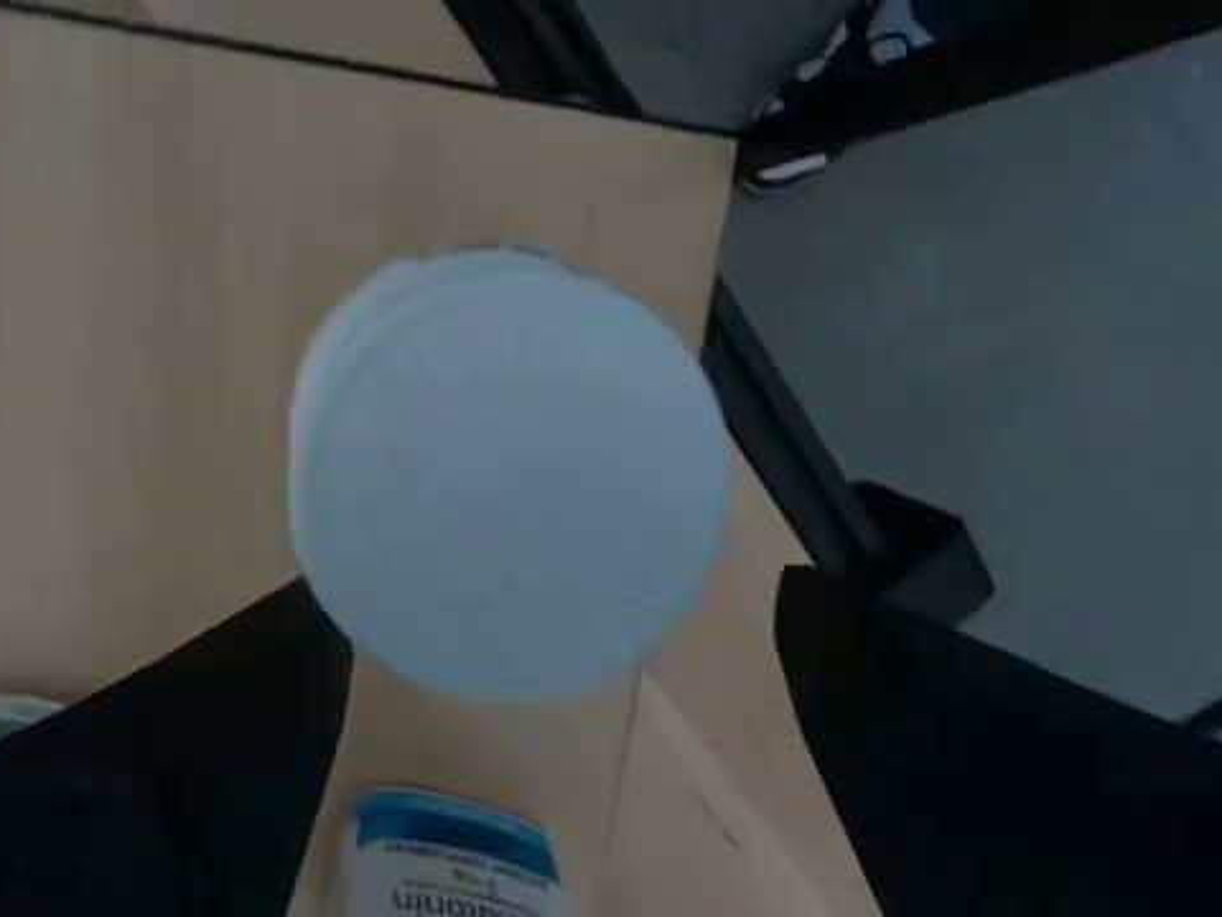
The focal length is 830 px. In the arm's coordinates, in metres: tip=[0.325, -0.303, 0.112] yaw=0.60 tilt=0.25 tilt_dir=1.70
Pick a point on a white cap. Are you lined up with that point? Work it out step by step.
White cap: at (512, 459)
Going straight down, the gripper lands at: (580, 609)
Error right in the picture: about -0.012 m
Error up in the picture: about 0.024 m
Picture right, in the arm's axes = (cos(yaw), sin(yaw)) = (cos(0.60), sin(0.60)) = (0.825, 0.565)
Picture up, in the arm's axes = (-sin(yaw), cos(yaw)) = (-0.565, 0.825)
Move = error right * picture right + error up * picture up = -0.012 * (0.825, 0.565) + 0.024 * (-0.565, 0.825) = (-0.023, 0.013) m
New position = tip + move = (0.325, -0.303) + (-0.023, 0.013) = (0.302, -0.290) m
Distance to move = sqrt((-0.023)^2 + 0.013^2) = 0.026 m
Lined up (within 0.02 m)? 0.026 >= 0.02, so no
